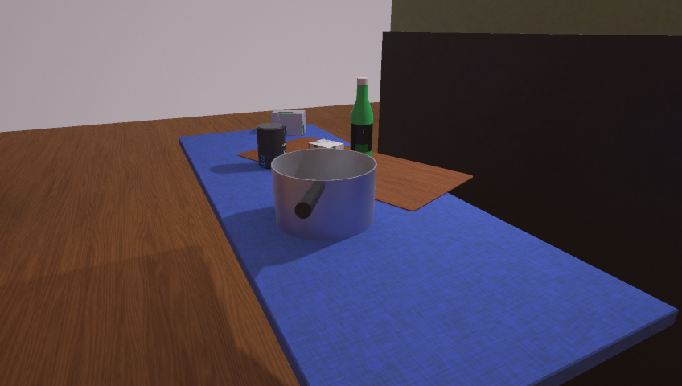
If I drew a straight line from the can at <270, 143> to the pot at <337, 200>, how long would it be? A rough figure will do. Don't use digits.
Forty-two centimetres.
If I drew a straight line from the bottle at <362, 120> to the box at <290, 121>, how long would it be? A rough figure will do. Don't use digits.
Forty-three centimetres.
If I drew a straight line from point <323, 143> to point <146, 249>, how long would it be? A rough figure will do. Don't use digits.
One hundred thirty-five centimetres.
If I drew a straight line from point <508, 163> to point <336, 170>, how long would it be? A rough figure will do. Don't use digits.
Fifty-eight centimetres.
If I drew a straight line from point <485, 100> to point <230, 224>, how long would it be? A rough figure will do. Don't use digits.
Eighty-five centimetres.
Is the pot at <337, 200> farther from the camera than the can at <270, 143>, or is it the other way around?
The can.
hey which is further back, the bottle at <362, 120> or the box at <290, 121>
The box.
